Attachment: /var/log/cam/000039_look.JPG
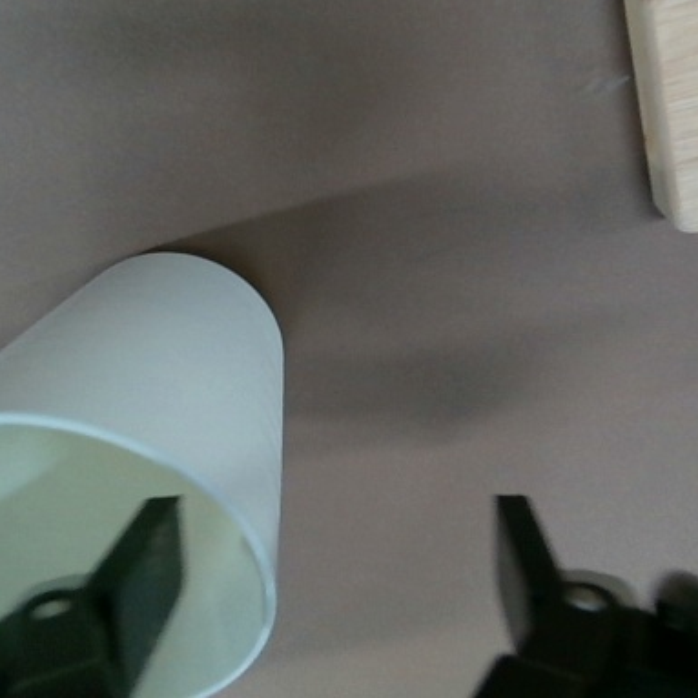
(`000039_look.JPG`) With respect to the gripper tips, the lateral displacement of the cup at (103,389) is 0.036 meters to the left.
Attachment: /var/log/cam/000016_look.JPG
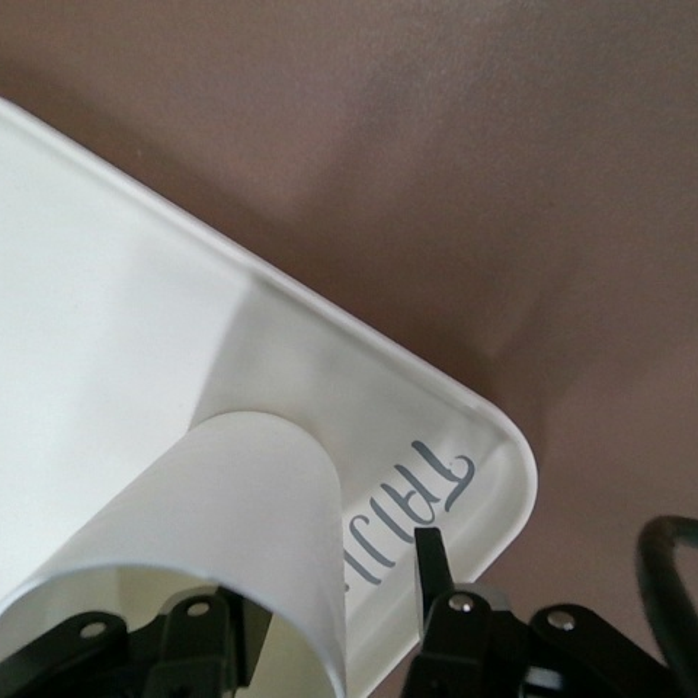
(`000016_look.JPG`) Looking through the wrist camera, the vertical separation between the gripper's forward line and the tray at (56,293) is 0.076 meters up.
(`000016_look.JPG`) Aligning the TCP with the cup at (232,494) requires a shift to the left.
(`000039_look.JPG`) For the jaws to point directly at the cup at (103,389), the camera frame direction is up.
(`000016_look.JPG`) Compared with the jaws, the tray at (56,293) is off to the left.
